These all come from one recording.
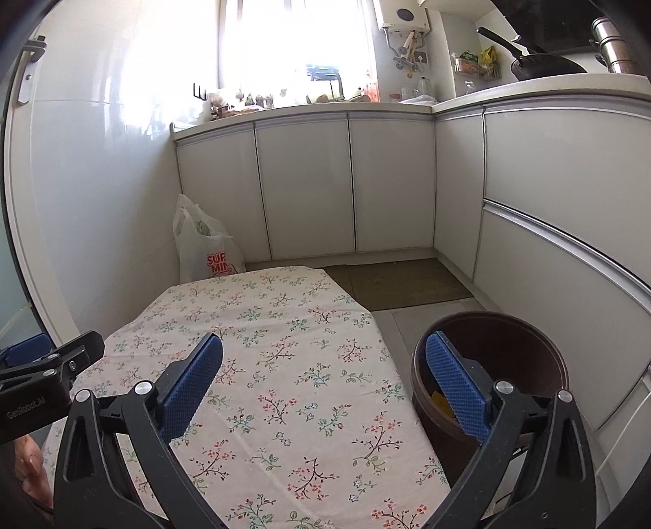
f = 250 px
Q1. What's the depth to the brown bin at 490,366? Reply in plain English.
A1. Depth: 0.381 meters.

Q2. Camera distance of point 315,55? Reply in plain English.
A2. About 1.273 meters.

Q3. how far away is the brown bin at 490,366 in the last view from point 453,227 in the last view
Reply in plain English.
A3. Estimated: 0.721 meters.

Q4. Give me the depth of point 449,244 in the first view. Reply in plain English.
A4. It's about 1.021 meters away.

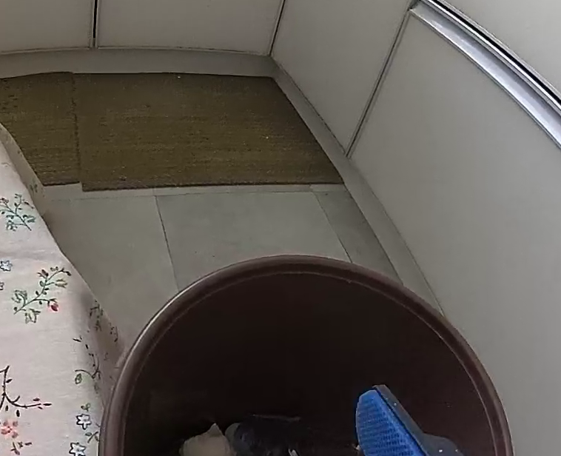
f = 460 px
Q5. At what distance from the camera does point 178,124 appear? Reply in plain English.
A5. I'd say 0.876 meters.

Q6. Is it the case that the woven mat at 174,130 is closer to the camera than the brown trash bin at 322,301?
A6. No.

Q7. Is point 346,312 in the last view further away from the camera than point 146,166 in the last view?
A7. No.

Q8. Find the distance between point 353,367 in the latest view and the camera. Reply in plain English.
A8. 0.357 meters.

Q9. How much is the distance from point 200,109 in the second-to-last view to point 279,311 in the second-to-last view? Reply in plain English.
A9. ~1.365 meters

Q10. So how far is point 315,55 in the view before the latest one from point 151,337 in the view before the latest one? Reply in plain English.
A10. approx 1.833 meters

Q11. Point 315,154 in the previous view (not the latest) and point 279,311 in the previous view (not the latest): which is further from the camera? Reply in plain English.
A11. Point 315,154 in the previous view (not the latest).

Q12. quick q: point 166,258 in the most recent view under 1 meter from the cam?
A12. Yes.

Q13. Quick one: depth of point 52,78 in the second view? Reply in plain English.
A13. Point 52,78 in the second view sits about 0.876 meters away.

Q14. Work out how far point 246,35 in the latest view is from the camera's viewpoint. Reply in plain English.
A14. The camera is 0.977 meters from point 246,35 in the latest view.

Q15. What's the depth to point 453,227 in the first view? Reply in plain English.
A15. Looks like 0.965 meters.

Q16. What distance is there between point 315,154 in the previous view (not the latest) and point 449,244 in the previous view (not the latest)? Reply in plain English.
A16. Looks like 0.706 meters.

